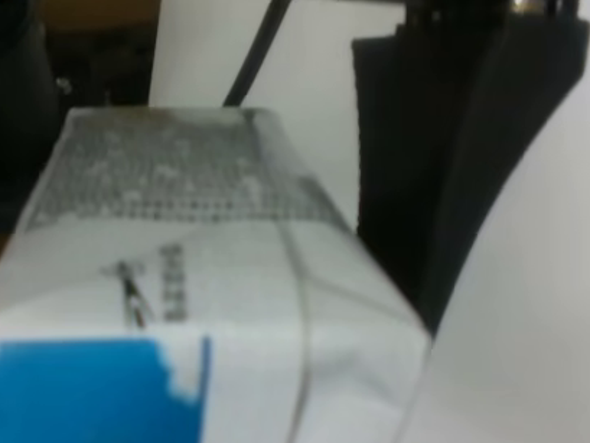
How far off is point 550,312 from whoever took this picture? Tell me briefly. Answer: Roughly 0.278 m from the viewpoint.
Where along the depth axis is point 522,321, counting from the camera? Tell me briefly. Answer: Roughly 0.278 m from the viewpoint.
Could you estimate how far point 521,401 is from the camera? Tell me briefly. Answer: Looks like 0.274 m.
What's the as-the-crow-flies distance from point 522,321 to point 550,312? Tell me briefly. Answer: About 0.009 m.
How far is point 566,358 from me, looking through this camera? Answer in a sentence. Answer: The depth is 0.275 m.
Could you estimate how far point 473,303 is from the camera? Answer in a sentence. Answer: The camera is 0.278 m from point 473,303.
